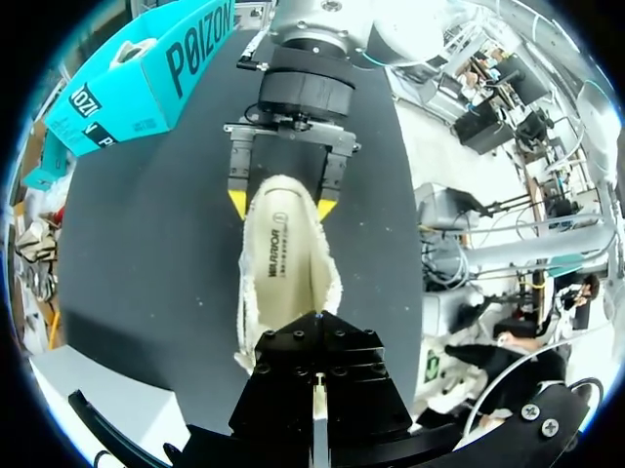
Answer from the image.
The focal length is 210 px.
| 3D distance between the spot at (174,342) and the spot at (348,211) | 30 cm |
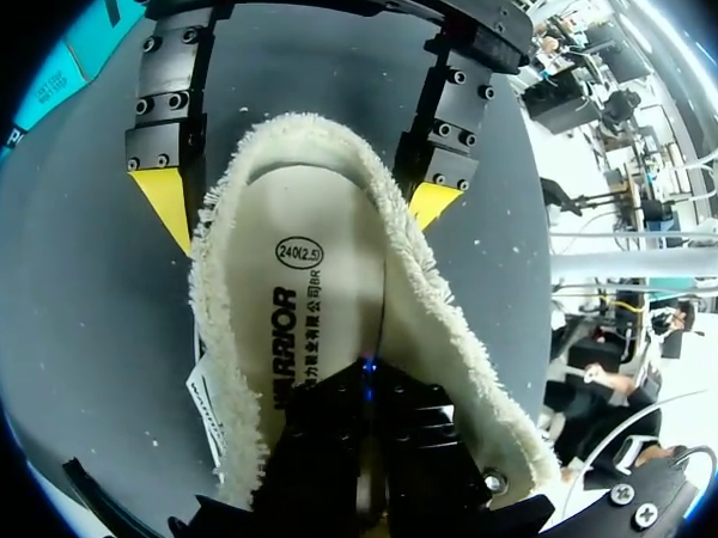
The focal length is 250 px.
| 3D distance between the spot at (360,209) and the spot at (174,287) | 9 cm |
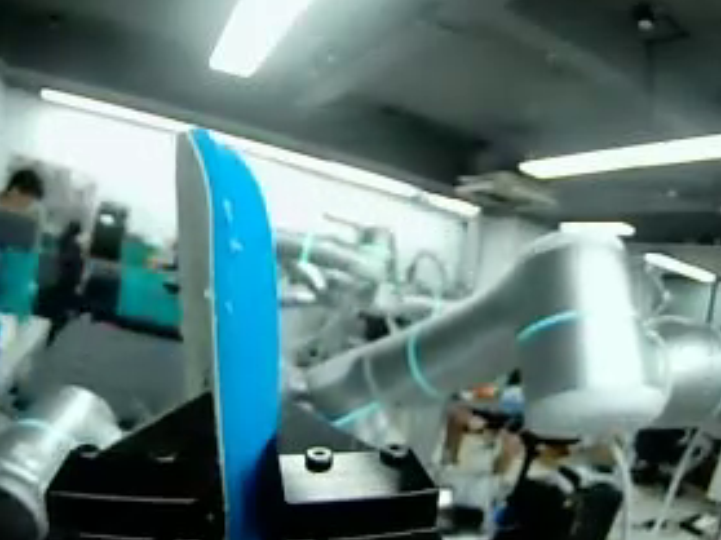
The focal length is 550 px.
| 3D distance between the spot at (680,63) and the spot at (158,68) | 402 cm |
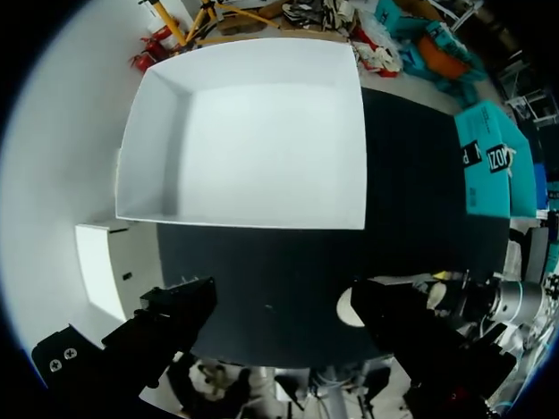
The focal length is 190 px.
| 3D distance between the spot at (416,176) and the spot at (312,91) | 29 cm |
